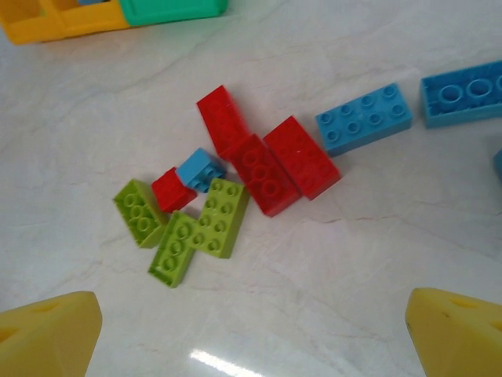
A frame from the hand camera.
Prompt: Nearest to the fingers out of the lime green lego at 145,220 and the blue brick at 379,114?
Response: The blue brick

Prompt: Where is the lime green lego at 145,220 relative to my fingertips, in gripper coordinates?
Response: Left by 99 mm, down by 83 mm, forward by 181 mm

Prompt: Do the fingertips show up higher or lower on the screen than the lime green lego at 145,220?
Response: Lower

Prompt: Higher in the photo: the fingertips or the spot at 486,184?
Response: The spot at 486,184

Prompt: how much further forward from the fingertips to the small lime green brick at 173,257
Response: 159 mm

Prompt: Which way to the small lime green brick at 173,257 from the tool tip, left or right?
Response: Left

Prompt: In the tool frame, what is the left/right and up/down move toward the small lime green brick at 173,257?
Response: Left by 70 mm, down by 109 mm

